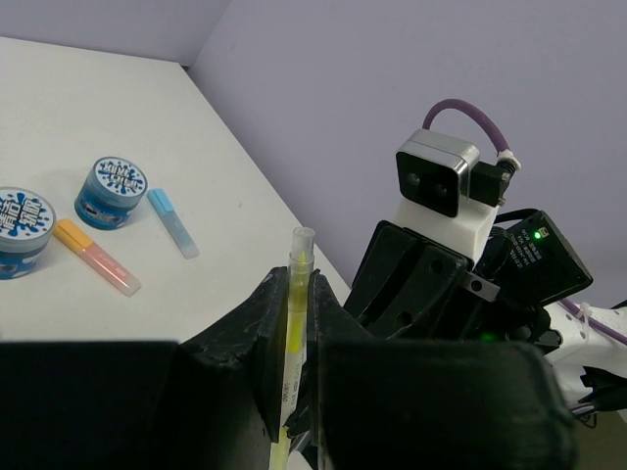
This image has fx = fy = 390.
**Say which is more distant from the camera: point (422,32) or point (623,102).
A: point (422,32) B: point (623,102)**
A

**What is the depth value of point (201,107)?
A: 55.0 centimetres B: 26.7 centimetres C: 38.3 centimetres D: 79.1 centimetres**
D

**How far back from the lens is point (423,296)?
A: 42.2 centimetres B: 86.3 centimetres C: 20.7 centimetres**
C

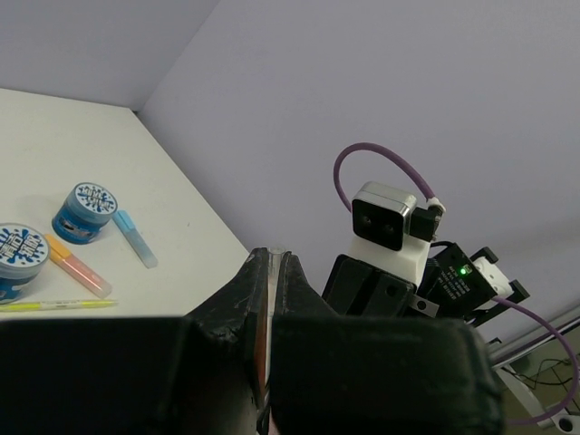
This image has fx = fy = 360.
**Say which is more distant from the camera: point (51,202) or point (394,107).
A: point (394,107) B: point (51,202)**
A

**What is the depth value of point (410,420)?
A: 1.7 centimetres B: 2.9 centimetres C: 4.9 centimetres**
B

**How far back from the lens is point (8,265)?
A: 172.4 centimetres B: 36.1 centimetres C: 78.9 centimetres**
B

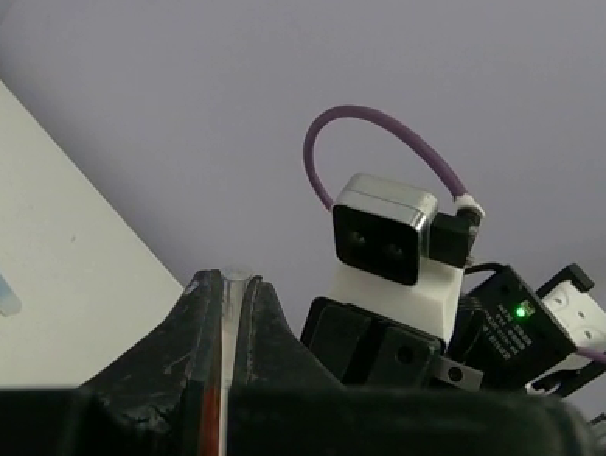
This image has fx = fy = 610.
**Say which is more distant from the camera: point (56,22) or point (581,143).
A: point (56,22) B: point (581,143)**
A

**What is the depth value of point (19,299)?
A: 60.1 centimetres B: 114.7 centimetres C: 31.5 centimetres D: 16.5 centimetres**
A

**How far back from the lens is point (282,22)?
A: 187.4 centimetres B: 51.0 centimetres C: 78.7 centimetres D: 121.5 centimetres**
C

